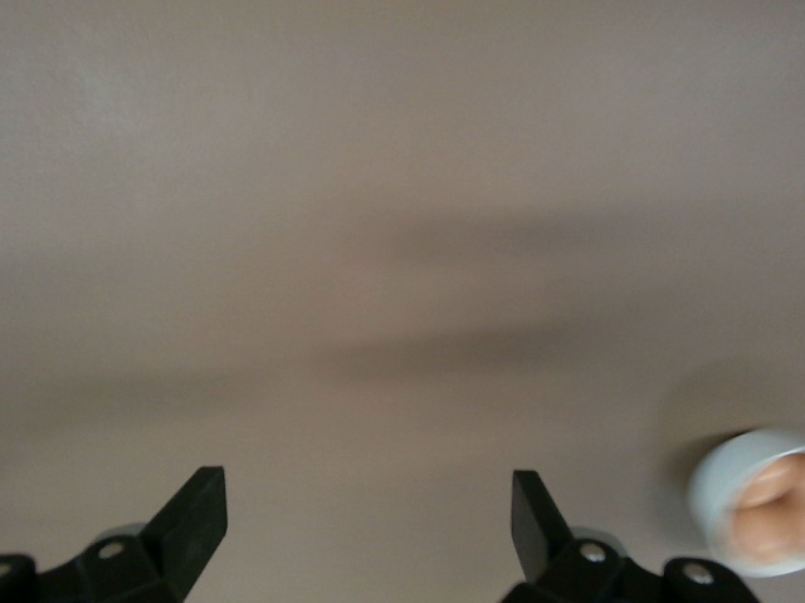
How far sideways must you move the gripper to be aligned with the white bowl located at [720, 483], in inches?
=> right 10.2
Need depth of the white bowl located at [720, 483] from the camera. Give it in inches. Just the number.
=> 14.9
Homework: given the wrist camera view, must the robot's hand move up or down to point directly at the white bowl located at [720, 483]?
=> down
